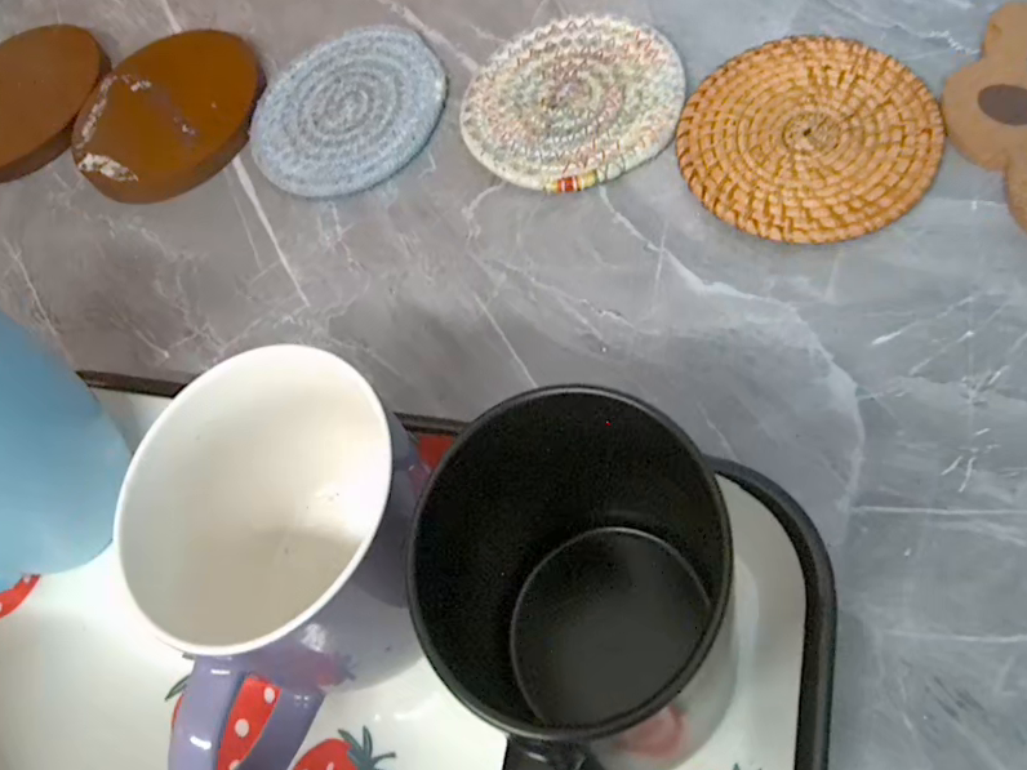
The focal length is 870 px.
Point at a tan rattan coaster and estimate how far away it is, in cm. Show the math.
Pixel: (814, 132)
Opposite edges: (678, 132), (943, 147)
Size in pixels = √((943 − 678)² + (147 − 132)²) = 265 px
Actual size ≈ 10.7 cm
Depth = focal length × actual size ÷ size in pixels = 870 × 10.7 ÷ 265 = 35.1 cm
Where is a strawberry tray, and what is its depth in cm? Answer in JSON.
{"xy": [22, 702], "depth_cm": 33.0}
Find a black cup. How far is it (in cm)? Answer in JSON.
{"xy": [573, 530], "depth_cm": 30.0}
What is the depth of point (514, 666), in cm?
28.4
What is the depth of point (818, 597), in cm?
26.7
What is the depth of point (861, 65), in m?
0.381
